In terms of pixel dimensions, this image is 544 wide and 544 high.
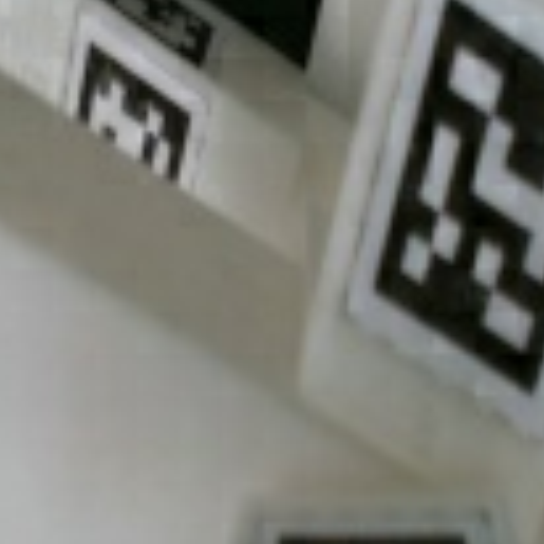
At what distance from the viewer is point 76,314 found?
0.092 m

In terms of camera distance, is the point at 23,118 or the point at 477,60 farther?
the point at 23,118

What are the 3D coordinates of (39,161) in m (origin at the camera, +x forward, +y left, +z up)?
(0.105, 0.028, 0.008)

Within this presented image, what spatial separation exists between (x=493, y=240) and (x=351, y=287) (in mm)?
16

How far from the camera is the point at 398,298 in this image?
9.3 centimetres

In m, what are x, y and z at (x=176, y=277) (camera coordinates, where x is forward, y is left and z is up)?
(0.101, 0.011, 0.000)

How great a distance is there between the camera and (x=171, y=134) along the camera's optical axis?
16.0cm

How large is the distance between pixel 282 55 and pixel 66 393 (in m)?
0.101

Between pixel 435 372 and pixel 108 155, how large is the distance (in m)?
0.048

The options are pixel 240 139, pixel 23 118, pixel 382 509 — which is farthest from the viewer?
pixel 240 139

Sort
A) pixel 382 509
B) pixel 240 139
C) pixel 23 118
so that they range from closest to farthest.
1. pixel 382 509
2. pixel 23 118
3. pixel 240 139

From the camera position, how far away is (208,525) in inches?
3.78

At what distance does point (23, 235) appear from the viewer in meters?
0.092

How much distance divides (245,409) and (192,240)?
0.020 meters

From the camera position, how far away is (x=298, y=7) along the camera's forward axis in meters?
0.183

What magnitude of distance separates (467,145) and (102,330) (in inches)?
1.62

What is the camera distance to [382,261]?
0.092 metres

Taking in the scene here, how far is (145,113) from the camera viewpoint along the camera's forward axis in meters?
0.160

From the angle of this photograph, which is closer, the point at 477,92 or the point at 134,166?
the point at 477,92

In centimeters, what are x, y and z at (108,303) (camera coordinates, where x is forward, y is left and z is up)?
(9.2, 1.8, -0.2)

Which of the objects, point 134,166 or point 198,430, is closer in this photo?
point 198,430

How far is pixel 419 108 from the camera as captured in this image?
0.089m
